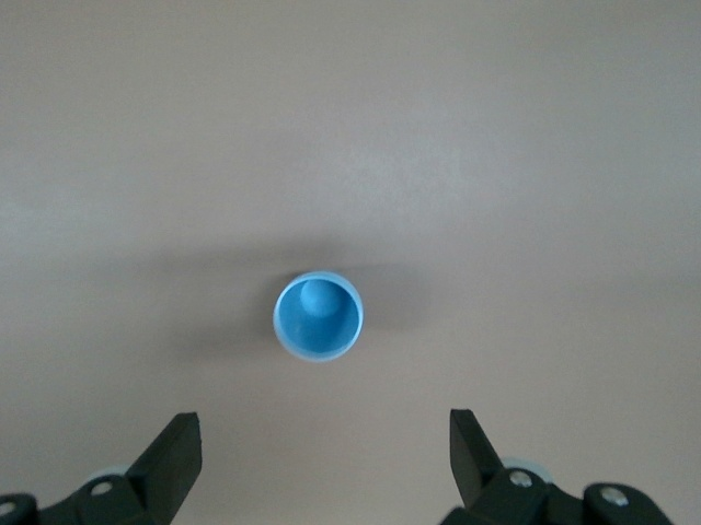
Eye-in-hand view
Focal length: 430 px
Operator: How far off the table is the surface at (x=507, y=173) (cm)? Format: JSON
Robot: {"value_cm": 0}
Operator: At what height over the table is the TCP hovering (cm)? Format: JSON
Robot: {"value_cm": 32}
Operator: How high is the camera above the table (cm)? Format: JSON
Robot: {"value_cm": 47}
